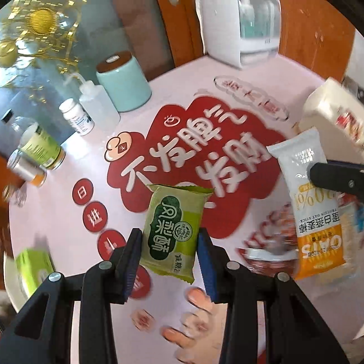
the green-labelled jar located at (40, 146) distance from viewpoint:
26.8cm
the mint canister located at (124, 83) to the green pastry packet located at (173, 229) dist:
33.4cm
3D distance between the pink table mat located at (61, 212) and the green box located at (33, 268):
13.5cm
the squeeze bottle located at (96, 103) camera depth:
29.8cm
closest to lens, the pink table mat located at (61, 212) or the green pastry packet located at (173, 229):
the green pastry packet
